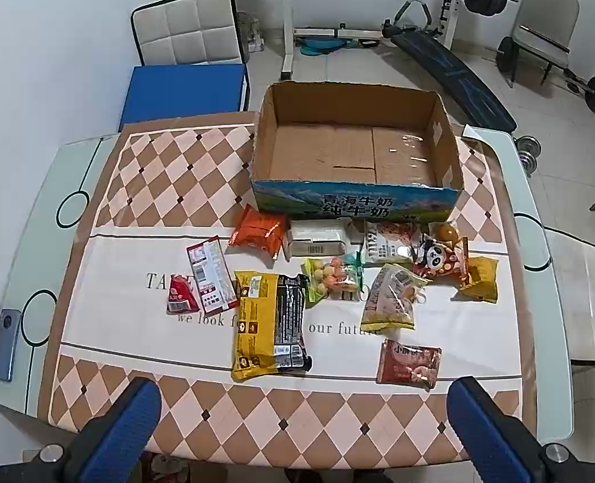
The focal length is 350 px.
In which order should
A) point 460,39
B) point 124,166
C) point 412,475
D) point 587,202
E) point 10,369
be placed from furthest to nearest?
1. point 460,39
2. point 587,202
3. point 412,475
4. point 124,166
5. point 10,369

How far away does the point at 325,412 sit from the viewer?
0.45 metres

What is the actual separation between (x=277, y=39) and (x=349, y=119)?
189.6 centimetres

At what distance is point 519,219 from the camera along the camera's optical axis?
0.59 m

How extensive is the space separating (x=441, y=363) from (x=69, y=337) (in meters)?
0.64

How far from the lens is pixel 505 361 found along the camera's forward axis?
0.47 meters

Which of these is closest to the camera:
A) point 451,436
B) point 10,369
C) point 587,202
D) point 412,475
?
point 451,436

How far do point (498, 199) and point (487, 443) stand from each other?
656 mm

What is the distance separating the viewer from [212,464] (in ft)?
3.22

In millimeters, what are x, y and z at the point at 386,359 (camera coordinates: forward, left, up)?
(479, -131, -172)

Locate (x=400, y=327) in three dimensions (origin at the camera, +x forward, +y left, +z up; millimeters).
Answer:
(473, -149, -121)

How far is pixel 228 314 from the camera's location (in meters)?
0.53

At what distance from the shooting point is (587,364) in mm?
697

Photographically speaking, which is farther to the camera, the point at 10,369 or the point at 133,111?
the point at 133,111

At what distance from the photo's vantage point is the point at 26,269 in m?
0.60

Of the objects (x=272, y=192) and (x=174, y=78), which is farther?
(x=174, y=78)

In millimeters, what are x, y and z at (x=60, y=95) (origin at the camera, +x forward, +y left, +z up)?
(737, 651, 421)

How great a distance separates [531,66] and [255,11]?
2077 mm

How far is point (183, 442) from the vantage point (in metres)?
0.44

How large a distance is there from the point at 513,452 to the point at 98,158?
2.949 ft

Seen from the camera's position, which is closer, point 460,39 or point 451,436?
point 451,436

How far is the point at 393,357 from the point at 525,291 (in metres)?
0.28

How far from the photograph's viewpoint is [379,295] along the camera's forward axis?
1.641 ft
